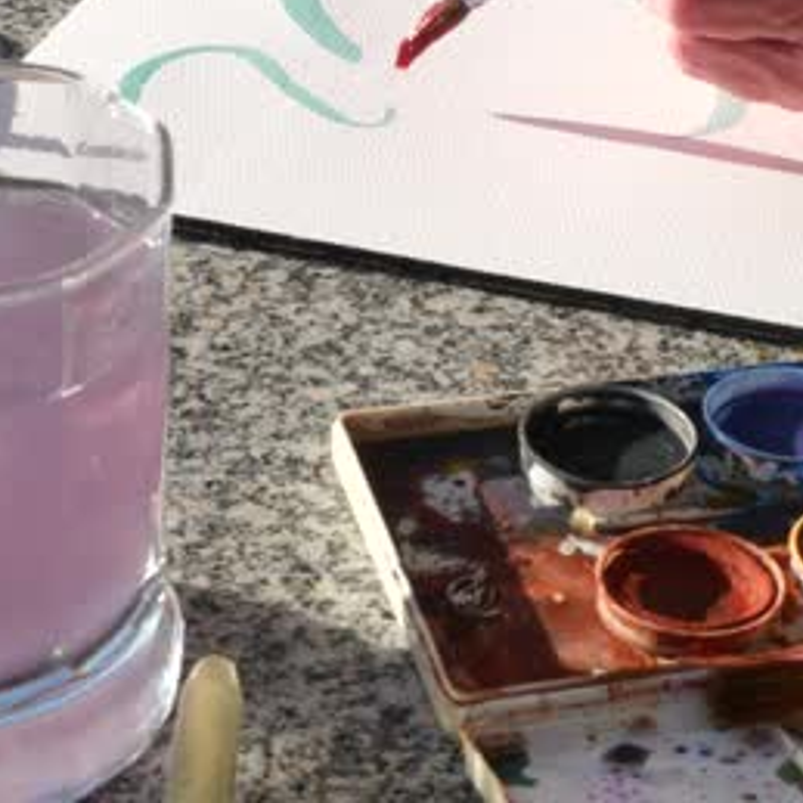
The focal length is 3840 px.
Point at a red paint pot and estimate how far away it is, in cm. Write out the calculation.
Location: (686, 590)
Edge pixels: (596, 587), (782, 593)
Apparent span = √((782 - 596)² + (593 - 587)²) = 186 px
Real span ≈ 3.0 cm
Depth = focal length · real span / apparent span = 3840 · 3.0 / 186 = 61.9 cm
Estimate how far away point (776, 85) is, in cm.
80.5
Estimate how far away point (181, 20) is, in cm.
78.9
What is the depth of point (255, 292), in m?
0.709
